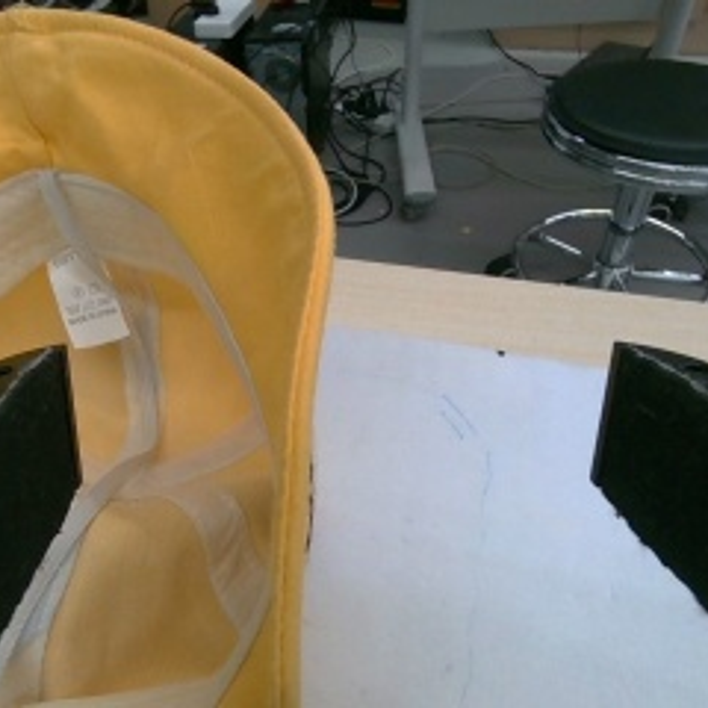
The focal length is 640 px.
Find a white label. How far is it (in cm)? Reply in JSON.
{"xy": [87, 302], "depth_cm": 21.1}
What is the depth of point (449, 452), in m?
0.22
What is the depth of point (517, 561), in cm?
18.7
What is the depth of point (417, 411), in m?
0.23
